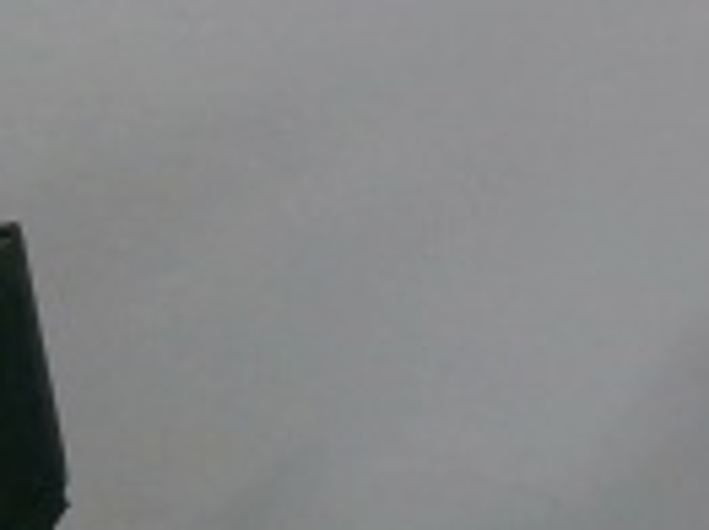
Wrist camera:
need distance the point at x=300, y=148 to the point at x=370, y=408
Measure in m. About 0.040 m
How far does the point at x=284, y=473 lie from the point of view of this shot in m? About 0.133 m
Distance from camera: which is greater, the point at x=370, y=408 or the point at x=73, y=73? The point at x=73, y=73
What's the range from the camera to the point at x=506, y=202 in m? About 0.158 m
How far is the point at x=300, y=148 from me, looking through this camera in m? About 0.160 m
Give me the depth of the point at x=408, y=40. Measure in m. About 0.173 m
What distance separates the point at x=408, y=40 from the point at x=284, y=473 in m? About 0.070 m
Looking at this photo, what's the depth of the point at x=73, y=18 in m? About 0.170 m
